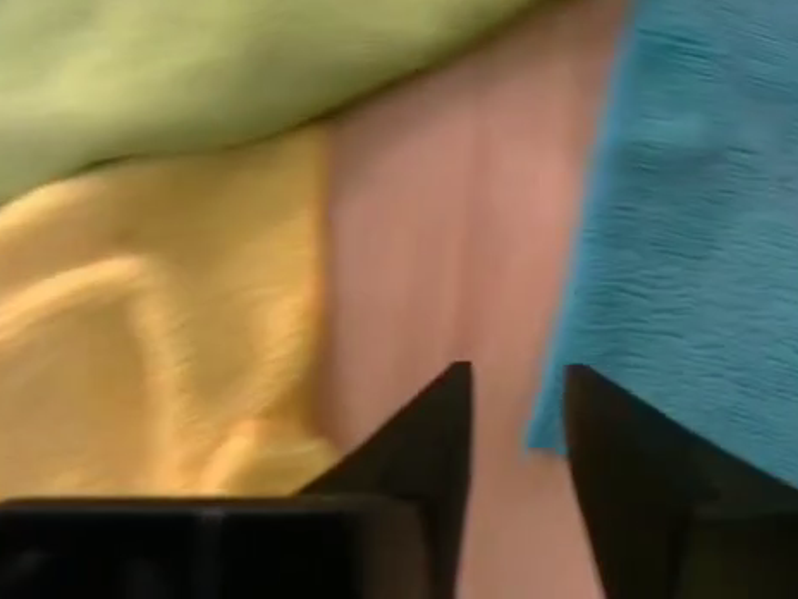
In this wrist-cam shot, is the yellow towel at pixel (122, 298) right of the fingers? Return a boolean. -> False
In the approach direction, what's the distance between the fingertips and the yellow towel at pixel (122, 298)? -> About 43 millimeters.
